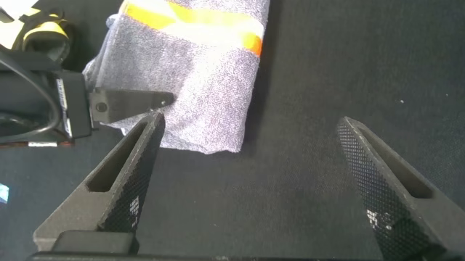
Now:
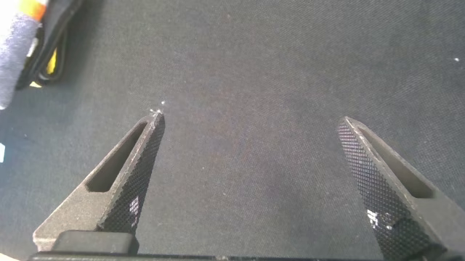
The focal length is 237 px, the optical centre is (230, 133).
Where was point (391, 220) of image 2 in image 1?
on the gripper
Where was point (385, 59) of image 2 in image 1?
[345, 101]
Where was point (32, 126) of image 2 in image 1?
[34, 168]
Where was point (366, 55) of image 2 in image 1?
[329, 98]
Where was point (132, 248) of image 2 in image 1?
on the gripper
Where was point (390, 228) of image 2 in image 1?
on the gripper
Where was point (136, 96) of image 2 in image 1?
hidden
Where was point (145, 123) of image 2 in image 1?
on the gripper
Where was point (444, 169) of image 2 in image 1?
hidden
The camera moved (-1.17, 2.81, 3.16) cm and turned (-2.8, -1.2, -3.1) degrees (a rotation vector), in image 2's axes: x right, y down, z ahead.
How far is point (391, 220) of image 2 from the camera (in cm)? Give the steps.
Match in image 1: it moves with the camera, so can't triangulate
Estimated depth ≈ 8.4 cm
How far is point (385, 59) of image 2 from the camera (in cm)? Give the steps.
Match in image 1: (345, 101)
Lens distortion: small
Without the rotation = (345, 101) rotated by (2.8, 1.2, 3.1) degrees = (354, 95)
Shift in y = 95 − 59 = 36 px
Pixels from centre = 95 − 133 = -38 px
Depth = (focal length × move down − pixels from centre × move ahead) ÷ shift = (237 × 2.81 − (-38) × 3.16) ÷ 36 = (665.97 − (-120.08)) ÷ 36 = 786.05 ÷ 36 = 21.8 cm
